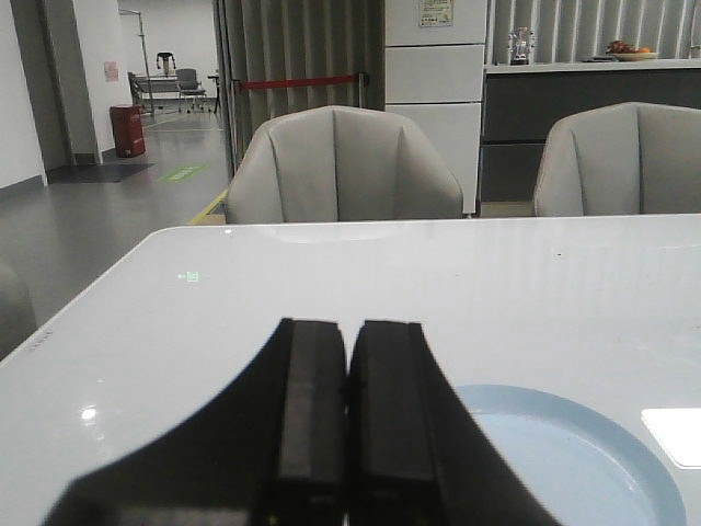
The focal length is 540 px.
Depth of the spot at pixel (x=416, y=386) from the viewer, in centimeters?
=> 9.1 centimeters.
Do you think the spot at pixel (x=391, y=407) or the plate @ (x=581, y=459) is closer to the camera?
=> the spot at pixel (x=391, y=407)
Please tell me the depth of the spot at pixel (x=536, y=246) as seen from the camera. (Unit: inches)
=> Somewhere near 30.9 inches.
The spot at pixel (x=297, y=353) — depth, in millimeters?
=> That's 100 millimeters.
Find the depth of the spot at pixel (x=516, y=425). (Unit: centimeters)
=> It's roughly 40.5 centimeters from the lens.
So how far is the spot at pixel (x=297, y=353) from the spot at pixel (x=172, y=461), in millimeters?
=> I get 34 millimeters.
